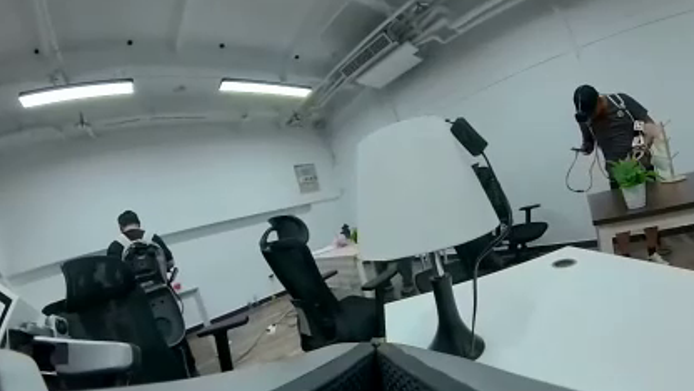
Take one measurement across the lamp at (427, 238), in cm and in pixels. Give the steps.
Actual size ≈ 15.2 cm
Opposite edges: (359, 238), (474, 238)
Size in the image = 474 - 359 = 115 px
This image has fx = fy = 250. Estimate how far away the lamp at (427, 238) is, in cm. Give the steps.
Distance = focal length × actual size / size in the image = 250 × 15.2 / 115 = 33.0 cm
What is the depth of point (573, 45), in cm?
203.8
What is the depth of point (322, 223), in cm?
485.1
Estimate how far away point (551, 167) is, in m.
2.577
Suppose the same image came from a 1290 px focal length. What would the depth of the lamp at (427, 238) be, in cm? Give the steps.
Distance = focal length × actual size / size in the image = 1290 × 15.2 / 115 = 170.5 cm
